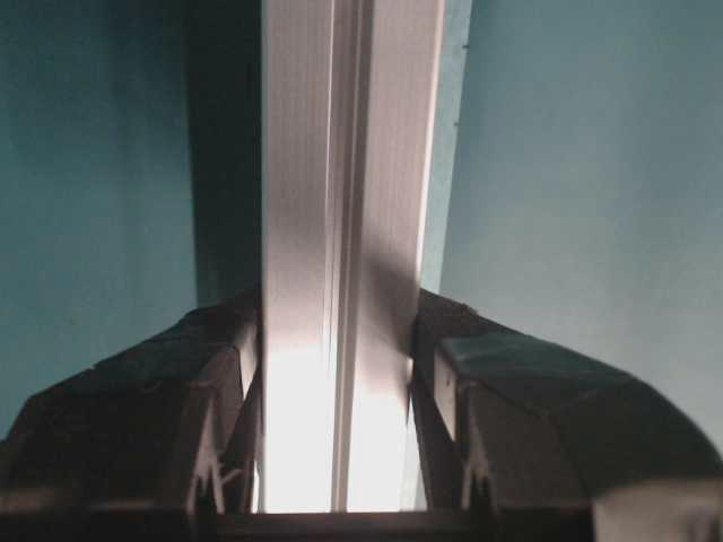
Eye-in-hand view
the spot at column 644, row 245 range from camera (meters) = 0.201
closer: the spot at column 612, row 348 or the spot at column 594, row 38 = spot at column 594, row 38
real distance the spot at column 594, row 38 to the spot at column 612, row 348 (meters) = 0.090
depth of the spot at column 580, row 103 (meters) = 0.185
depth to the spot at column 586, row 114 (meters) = 0.187
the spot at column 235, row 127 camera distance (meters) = 0.186
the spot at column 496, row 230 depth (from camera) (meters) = 0.199
